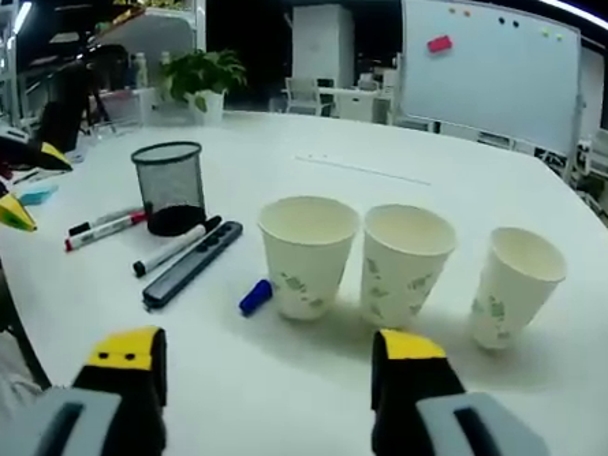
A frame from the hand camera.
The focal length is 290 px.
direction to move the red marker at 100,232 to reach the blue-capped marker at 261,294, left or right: right
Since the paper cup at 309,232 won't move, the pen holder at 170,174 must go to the right in the image to meet it.
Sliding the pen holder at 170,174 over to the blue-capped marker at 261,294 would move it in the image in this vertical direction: down.
